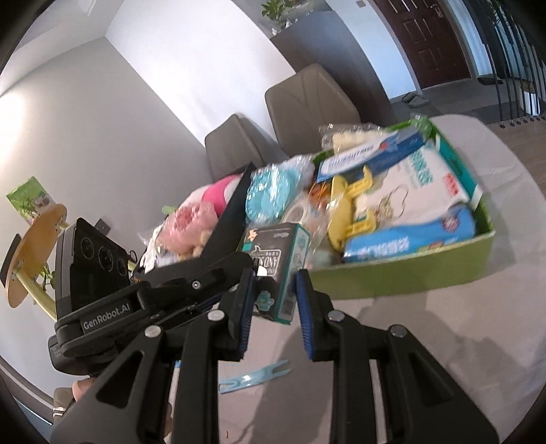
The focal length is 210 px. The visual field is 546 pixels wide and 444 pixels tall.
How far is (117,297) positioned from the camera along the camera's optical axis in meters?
0.075

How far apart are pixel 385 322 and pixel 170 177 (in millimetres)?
1344

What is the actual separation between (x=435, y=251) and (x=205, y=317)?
5.53 inches

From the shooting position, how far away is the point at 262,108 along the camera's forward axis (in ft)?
3.710

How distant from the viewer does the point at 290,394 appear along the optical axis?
160 mm

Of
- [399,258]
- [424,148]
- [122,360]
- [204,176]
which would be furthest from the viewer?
[204,176]

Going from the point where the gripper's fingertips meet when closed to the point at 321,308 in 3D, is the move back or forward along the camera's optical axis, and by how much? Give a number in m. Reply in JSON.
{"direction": "back", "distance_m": 0.043}

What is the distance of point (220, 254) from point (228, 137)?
3.886 feet

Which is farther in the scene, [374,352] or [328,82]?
[328,82]

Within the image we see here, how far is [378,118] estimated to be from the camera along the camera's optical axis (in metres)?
0.955

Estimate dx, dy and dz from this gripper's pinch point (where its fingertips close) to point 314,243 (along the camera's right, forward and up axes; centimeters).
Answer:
(3.4, 5.3, 1.8)

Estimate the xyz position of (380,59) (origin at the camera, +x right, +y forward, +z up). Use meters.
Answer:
(1.203, 1.601, 1.847)

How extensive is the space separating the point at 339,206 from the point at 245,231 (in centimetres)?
13.5

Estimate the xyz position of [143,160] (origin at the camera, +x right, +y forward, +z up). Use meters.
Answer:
(-0.796, 1.057, 0.381)

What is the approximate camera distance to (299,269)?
4.64 inches

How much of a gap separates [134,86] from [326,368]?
173.4 cm

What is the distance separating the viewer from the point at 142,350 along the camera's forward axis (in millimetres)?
53

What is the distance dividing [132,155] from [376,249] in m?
1.326

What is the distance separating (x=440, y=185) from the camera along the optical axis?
0.423 ft

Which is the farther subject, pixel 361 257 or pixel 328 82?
pixel 328 82

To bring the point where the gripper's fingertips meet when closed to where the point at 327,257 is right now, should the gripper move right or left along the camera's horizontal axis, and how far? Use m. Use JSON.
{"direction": "right", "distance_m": 0.046}

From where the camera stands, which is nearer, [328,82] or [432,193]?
[432,193]

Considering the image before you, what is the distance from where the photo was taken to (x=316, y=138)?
1.039m

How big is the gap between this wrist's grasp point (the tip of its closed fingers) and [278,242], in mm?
24

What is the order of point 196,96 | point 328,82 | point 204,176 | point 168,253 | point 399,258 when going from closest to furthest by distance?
1. point 399,258
2. point 168,253
3. point 328,82
4. point 196,96
5. point 204,176

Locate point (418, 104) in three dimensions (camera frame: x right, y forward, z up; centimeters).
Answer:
(152.3, 155.5, 124.4)

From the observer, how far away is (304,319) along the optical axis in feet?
0.273
